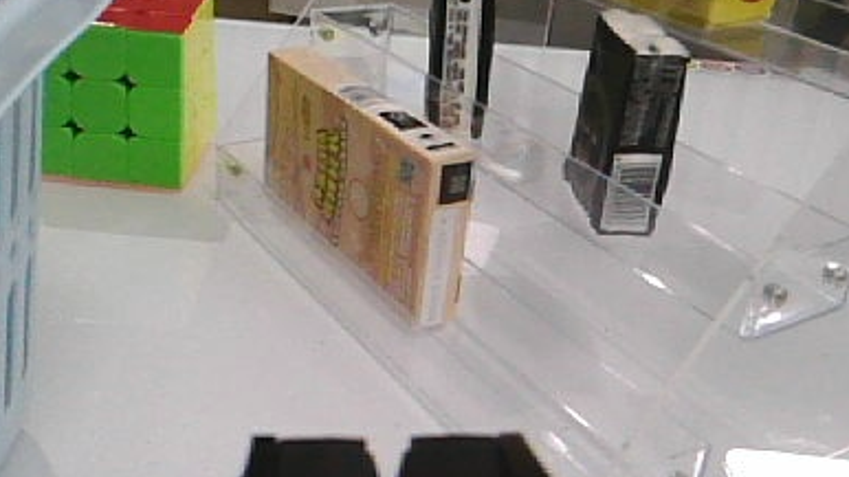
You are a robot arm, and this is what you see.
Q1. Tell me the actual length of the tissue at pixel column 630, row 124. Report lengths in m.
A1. about 0.081 meters

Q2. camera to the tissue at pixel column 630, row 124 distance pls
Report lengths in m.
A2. about 0.397 meters

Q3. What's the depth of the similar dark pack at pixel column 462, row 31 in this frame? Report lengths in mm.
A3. about 476 millimeters

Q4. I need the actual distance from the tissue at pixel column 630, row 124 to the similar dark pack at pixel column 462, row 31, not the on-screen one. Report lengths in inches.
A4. about 4.2 inches

